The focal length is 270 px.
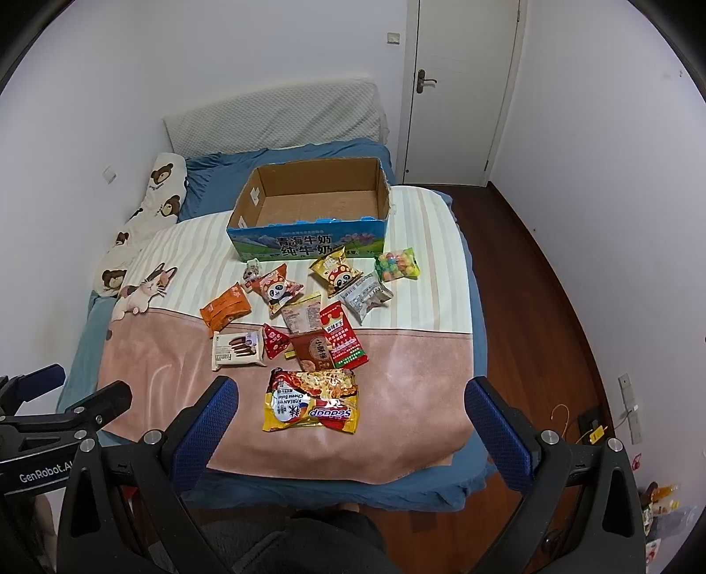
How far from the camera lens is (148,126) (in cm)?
118.0

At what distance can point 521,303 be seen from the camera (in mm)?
1468

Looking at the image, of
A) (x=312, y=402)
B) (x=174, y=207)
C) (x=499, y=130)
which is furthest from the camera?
(x=499, y=130)

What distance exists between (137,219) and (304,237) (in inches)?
49.36

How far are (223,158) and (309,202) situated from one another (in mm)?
1404

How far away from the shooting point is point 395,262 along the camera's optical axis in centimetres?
50.4

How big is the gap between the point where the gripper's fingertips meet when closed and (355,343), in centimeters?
30.1

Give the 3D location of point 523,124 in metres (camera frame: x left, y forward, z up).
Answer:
(-1.354, 1.446, 1.354)

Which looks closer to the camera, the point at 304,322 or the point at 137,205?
the point at 304,322

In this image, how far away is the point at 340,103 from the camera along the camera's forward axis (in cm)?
151.5

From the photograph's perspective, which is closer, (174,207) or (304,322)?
(304,322)

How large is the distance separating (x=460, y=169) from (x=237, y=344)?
2.310 m

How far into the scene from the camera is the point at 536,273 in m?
1.597

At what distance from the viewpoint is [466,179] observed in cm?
210.3

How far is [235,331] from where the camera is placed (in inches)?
18.00

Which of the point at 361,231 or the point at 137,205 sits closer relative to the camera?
the point at 361,231

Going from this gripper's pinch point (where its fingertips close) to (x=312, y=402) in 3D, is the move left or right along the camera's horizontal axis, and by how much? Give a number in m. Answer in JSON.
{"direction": "left", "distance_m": 0.056}

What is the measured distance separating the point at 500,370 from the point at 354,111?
1905 mm

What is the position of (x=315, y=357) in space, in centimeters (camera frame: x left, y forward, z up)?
(5.3, 42.1, -9.3)

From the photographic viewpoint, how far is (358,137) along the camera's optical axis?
176.0 centimetres

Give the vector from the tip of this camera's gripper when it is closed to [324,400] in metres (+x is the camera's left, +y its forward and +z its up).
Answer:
(0.038, 0.253, -0.114)

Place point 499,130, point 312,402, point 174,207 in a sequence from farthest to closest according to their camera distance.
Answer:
point 499,130 > point 174,207 > point 312,402

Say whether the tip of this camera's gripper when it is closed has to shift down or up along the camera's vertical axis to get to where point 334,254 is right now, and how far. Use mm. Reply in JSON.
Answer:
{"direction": "up", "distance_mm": 118}

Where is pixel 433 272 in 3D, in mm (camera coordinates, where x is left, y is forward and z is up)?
(-162, 499, 51)

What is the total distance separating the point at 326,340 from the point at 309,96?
175.8 centimetres

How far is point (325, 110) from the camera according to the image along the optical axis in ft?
5.049

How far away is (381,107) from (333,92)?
368mm
